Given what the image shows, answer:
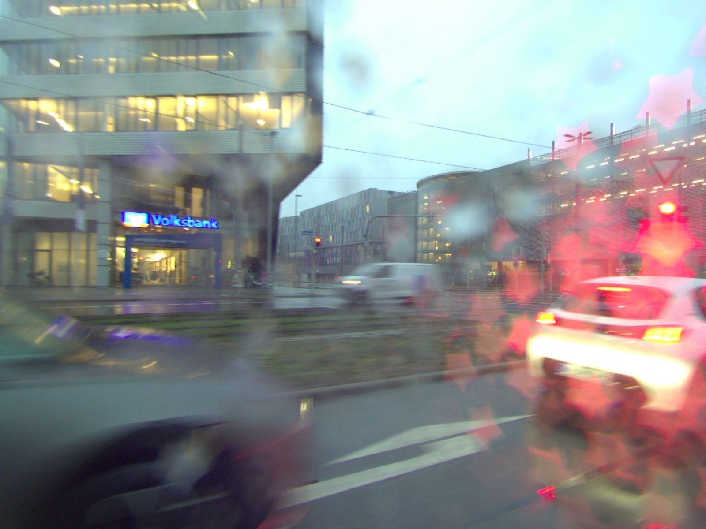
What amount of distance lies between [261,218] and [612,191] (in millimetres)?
28033

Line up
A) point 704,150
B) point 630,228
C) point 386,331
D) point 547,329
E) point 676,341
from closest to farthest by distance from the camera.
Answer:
point 676,341 → point 547,329 → point 386,331 → point 704,150 → point 630,228

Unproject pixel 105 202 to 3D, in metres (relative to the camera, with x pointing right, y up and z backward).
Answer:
(-17.23, 4.12, -30.42)

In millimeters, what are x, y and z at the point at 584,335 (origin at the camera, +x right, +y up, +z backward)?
(2452, -725, -4561)

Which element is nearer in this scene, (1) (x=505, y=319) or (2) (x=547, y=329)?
(2) (x=547, y=329)

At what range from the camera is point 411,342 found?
319 inches

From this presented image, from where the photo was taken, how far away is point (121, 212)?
103 ft

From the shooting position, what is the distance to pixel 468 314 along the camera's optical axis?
12979 mm

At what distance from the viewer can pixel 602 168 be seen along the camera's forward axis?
470 inches

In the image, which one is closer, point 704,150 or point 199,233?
point 704,150

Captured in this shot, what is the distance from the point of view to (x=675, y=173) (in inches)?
438

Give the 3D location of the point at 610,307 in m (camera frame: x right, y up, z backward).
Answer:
(2.67, -0.43, -4.46)

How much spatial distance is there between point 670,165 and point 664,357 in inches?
374

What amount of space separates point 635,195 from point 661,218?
0.87 meters

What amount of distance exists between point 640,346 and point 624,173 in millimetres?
9440

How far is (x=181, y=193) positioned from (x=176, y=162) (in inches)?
283

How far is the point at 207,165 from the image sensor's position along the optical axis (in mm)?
31114

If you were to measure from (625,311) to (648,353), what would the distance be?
0.43 metres

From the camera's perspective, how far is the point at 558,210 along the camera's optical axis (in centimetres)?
7683

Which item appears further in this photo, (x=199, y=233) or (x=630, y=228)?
(x=199, y=233)

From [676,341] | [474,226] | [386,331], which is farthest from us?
[474,226]

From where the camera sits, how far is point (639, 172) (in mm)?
11625

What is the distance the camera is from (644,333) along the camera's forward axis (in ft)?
13.7
